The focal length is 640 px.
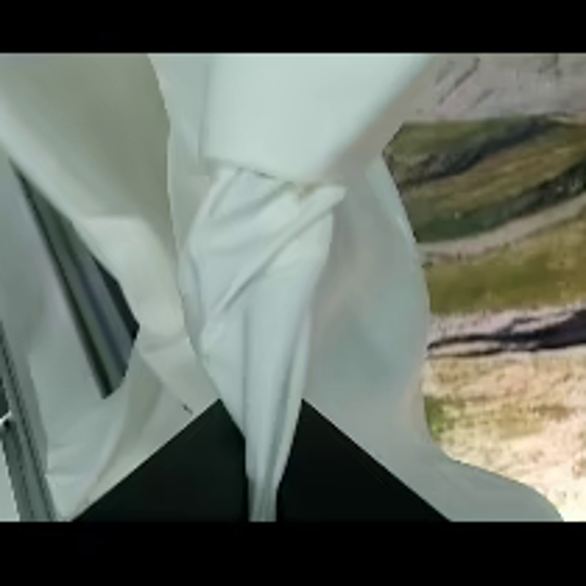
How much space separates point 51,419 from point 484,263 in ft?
1.323

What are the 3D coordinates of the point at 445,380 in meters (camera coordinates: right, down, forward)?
(0.101, 0.059, 0.430)

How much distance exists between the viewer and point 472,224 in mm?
484

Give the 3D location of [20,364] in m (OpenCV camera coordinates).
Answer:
(-0.280, 0.073, 0.642)

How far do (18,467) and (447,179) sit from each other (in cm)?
44.5

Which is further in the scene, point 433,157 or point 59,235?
point 59,235

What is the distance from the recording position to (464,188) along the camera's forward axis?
50.4 centimetres

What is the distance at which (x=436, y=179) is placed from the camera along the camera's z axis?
520 mm

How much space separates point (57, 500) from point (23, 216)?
0.414 m

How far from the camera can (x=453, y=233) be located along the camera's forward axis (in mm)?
487

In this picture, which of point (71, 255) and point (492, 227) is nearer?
point (492, 227)

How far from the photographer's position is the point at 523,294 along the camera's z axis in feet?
1.439

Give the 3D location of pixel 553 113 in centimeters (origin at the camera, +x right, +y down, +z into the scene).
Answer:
(19.7, -13.6, 50.5)

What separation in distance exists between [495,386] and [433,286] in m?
0.090

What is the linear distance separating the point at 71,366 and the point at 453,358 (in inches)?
14.47

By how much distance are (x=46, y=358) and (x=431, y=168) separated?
40.9cm

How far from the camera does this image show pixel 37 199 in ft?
2.623

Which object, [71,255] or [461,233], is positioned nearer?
[461,233]

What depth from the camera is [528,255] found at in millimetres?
452

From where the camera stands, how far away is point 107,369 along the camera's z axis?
1.922ft

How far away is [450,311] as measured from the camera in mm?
455
